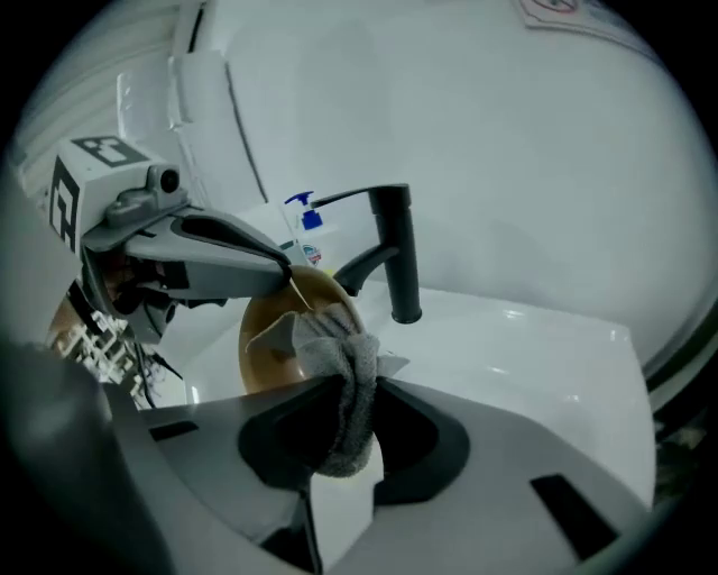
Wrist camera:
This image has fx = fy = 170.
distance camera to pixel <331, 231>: 9.2 inches.
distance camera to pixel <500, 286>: 8.4 inches.
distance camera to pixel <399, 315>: 9.3 inches.
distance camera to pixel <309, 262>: 11.2 inches.
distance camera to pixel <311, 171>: 12.6 inches.
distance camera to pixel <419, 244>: 10.5 inches.
